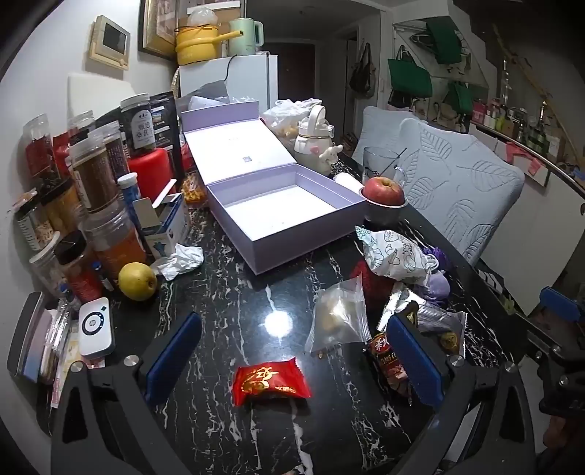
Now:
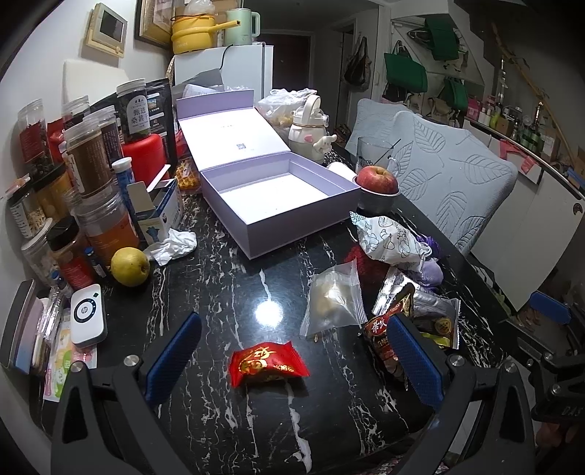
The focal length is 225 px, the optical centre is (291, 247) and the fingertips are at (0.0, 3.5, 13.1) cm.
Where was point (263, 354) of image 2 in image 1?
[266, 375]
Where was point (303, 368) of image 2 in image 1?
[305, 389]
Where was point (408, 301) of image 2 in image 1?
[412, 318]
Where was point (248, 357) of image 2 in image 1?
[251, 377]
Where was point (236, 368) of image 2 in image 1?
[240, 387]
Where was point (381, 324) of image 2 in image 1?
[385, 342]
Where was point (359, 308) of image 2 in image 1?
[363, 325]
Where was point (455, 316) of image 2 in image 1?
[461, 329]
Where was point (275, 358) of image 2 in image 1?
[277, 379]
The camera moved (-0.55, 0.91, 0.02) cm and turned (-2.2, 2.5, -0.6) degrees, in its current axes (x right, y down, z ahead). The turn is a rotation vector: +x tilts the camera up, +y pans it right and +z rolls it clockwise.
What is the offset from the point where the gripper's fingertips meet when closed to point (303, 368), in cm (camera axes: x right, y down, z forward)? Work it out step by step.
Same point in image 1: (305, 389)
Lens distortion: too large to triangulate
Estimated depth: about 17.2 cm
Right of the camera: about 1.0 cm
Down from the camera: about 10.4 cm
From the fingertips = (right, down, depth) - fingertips = (1.0, 10.4, 17.2) - (0.0, 3.5, 13.1) = (1.0, 6.9, 4.1) cm
Is that point where the fingertips would close? no
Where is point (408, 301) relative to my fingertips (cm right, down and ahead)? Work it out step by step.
Same point in image 1: (412, 318)
Lens distortion: too large to triangulate
Estimated depth: about 17.8 cm
Right of the camera: about 10.5 cm
Down from the camera: about 4.8 cm
From the fingertips = (right, down, depth) - fingertips = (10.5, 4.8, 17.8) - (0.0, 3.5, 13.1) = (10.5, 1.3, 4.7) cm
Is that point where the fingertips would close? no
